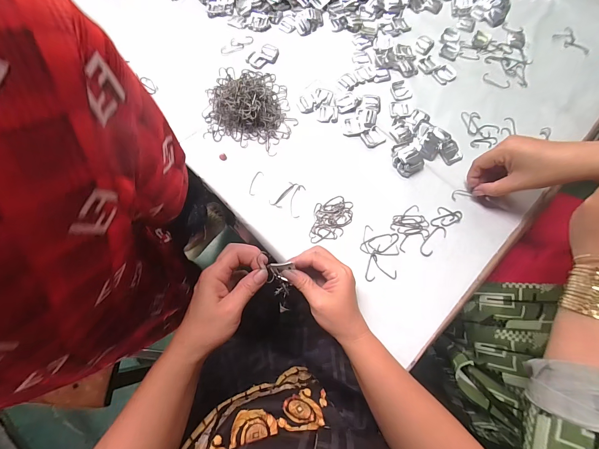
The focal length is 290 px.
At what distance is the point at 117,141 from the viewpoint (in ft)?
0.60

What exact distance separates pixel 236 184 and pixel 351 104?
0.23 meters

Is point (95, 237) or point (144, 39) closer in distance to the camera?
point (95, 237)

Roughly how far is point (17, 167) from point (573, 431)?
0.44m

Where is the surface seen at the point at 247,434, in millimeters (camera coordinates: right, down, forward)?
(-57, 229, 311)

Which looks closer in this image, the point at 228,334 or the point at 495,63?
the point at 228,334

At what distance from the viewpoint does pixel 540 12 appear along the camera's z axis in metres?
0.56

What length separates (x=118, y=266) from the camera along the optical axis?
0.24 meters

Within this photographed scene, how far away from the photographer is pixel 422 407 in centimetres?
29.9

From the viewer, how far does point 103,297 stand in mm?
241

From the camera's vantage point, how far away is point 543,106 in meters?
0.48

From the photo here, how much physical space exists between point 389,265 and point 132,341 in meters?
0.35

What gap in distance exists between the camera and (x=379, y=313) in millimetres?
377

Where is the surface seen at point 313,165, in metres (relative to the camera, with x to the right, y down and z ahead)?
(0.022, -0.091, 0.441)

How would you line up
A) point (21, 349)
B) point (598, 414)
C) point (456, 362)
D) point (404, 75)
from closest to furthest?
point (21, 349) → point (598, 414) → point (456, 362) → point (404, 75)

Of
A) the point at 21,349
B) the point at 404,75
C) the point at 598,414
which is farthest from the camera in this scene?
the point at 404,75

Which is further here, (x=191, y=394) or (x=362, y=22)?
(x=362, y=22)

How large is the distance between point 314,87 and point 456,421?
497 mm

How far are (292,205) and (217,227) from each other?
711mm

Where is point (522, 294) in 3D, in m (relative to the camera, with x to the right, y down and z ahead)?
(0.315, 0.099, 0.403)

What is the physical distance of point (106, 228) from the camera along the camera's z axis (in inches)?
7.68

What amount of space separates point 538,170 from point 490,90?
8.68 inches

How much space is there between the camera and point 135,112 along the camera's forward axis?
0.650ft
